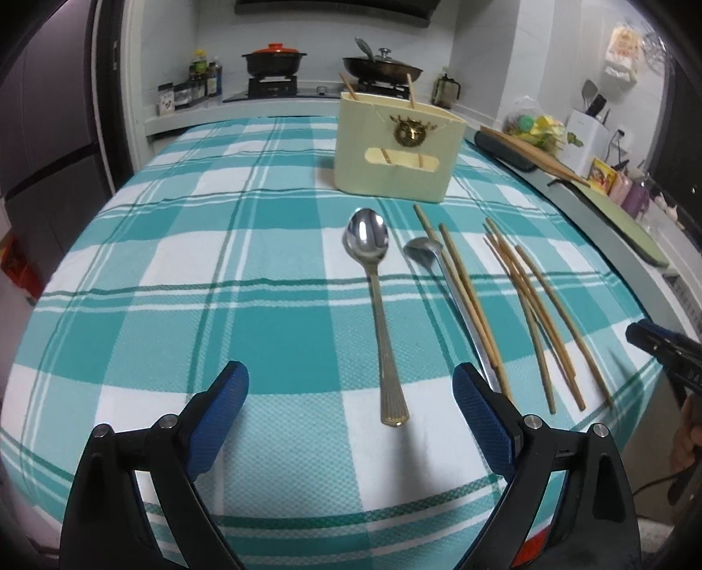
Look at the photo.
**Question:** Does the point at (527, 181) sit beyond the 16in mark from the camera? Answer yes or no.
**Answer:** Yes.

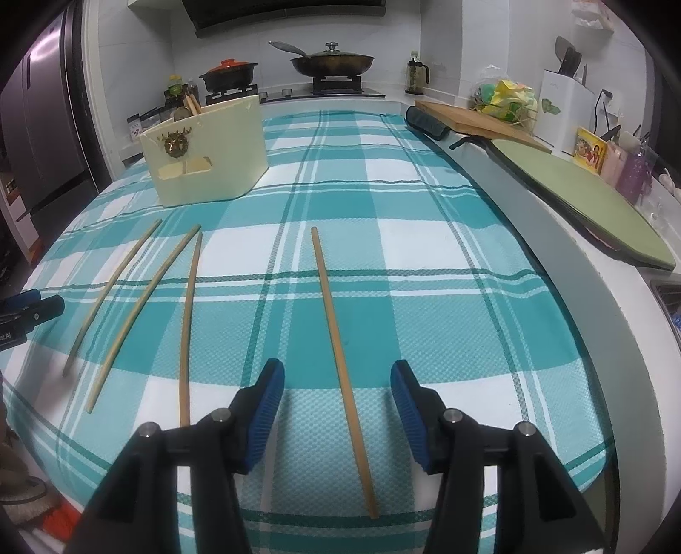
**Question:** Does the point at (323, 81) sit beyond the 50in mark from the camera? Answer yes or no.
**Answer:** No.

